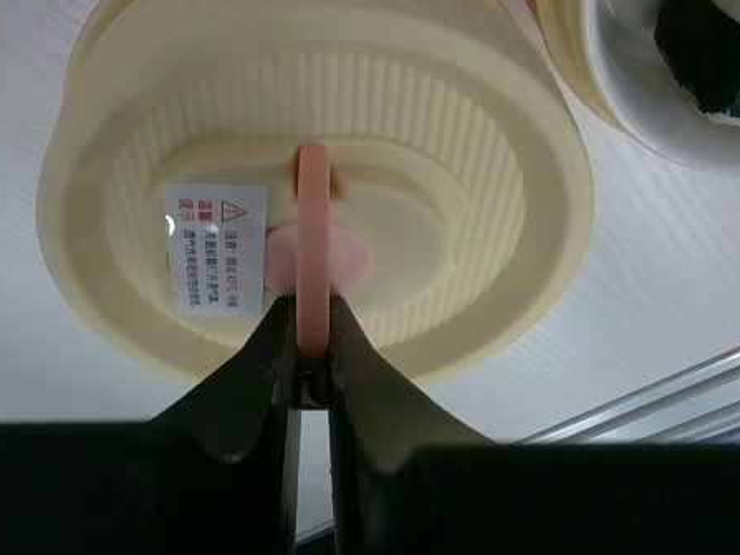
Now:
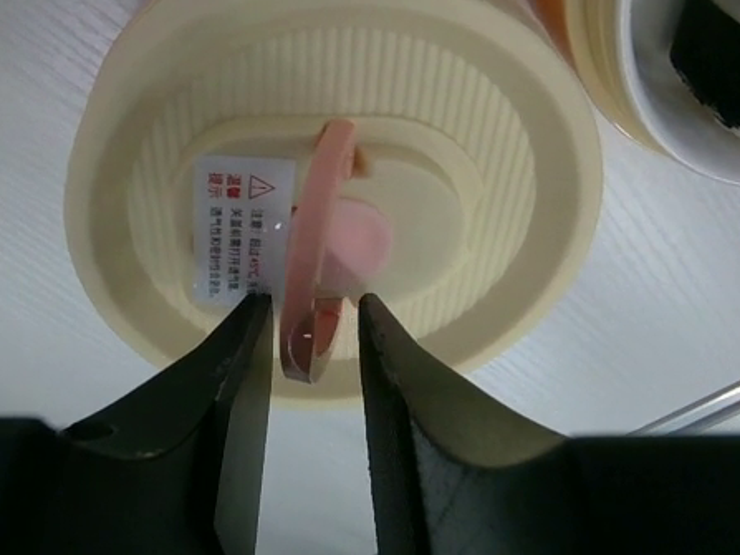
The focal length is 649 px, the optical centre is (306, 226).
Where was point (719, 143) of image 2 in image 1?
[693, 128]
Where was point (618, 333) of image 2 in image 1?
[605, 303]
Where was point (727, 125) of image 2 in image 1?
[702, 109]
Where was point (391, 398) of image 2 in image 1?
on the gripper
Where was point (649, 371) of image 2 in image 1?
[637, 340]
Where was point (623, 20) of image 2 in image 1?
[588, 8]
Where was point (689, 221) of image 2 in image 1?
[678, 195]
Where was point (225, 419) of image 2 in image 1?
on the gripper
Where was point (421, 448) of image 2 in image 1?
on the gripper
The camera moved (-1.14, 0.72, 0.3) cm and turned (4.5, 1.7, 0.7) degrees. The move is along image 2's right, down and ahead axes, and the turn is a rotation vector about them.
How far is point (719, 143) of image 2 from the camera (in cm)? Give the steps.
Match in image 1: (693, 128)
Lens distortion: small
With the camera's turn undone = (693, 128) rotated by (-4.5, -1.7, -0.7) degrees = (663, 176)
Disparity in x = 663 - 719 = -56 px
Pixels from centre = 663 - 306 = 357 px
Depth = (focal length * move right - pixels from centre * move ahead) / disparity = (649 * (-1.14) - 357 * 0.3) / (-56) = (-739.86 - 107.1) / (-56) = -846.96 / (-56) = 15.1 cm
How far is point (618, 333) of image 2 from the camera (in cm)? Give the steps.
Match in image 1: (605, 303)
Lens distortion: small
With the camera's turn undone = (605, 303) rotated by (-4.5, -1.7, -0.7) degrees = (587, 350)
Disparity in x = 587 - 618 = -31 px
Pixels from centre = 587 - 306 = 281 px
Depth = (focal length * move right - pixels from centre * move ahead) / disparity = (649 * (-1.14) - 281 * 0.3) / (-31) = (-739.86 - 84.3) / (-31) = -824.16 / (-31) = 26.6 cm
